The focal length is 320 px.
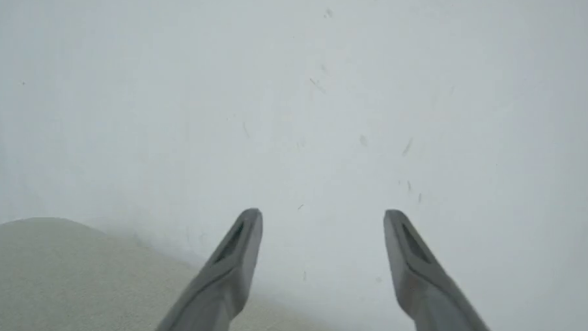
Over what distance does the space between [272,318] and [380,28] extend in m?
0.373

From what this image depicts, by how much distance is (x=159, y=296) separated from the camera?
1.339 feet

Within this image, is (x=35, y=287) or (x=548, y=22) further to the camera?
(x=35, y=287)

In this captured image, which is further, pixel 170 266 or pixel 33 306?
pixel 170 266

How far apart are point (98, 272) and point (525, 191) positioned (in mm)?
536

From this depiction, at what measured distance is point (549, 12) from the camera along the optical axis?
0.944ft

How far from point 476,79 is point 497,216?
15.7cm

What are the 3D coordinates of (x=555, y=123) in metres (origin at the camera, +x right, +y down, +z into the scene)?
(0.268, -0.044, 0.305)

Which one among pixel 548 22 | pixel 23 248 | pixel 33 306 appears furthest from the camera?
pixel 23 248

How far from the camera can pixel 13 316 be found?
13.80 inches

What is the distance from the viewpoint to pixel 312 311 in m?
0.450

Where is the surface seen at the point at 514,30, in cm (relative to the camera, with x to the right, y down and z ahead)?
(21.9, -13.5, 30.3)

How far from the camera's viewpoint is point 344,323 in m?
0.437

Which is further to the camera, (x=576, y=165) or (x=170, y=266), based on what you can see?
(x=170, y=266)

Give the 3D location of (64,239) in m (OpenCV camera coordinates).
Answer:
(-0.341, 0.111, 0.498)

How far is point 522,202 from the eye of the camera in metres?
0.334

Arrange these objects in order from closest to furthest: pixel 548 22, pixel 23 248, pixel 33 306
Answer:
pixel 548 22 < pixel 33 306 < pixel 23 248

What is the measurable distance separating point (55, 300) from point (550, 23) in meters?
0.606

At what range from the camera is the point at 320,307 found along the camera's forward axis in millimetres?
456

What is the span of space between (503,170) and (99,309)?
0.480 metres

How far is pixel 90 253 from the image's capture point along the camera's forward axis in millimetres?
471

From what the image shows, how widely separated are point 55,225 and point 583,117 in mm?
723

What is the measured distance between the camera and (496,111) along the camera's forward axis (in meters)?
0.325
